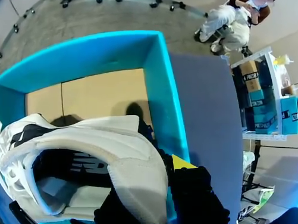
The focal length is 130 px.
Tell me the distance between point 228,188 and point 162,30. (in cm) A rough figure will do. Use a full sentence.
Point 228,188 and point 162,30 are 150 cm apart.
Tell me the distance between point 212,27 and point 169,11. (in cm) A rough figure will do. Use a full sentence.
Point 212,27 and point 169,11 are 67 cm apart.
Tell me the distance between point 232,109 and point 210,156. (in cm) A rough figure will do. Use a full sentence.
Point 232,109 and point 210,156 are 18 cm apart.
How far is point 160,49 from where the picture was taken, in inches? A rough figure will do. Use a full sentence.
Seen from the camera, point 160,49 lies at a depth of 7 in.
